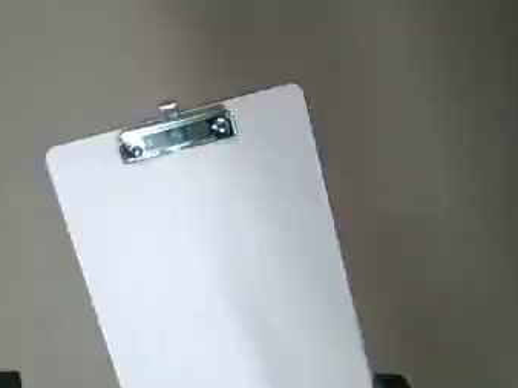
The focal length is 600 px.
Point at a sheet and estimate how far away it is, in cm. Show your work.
Location: (206, 275)
Opposite edges: (95, 308), (338, 243)
Apparent span = √((338 - 95)² + (308 - 243)²) = 252 px
True span ≈ 22.2 cm
Distance = focal length · true span / apparent span = 600 · 22.2 / 252 = 52.9 cm
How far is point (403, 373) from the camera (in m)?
0.554
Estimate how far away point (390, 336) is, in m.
0.547
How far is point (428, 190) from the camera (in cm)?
52.5
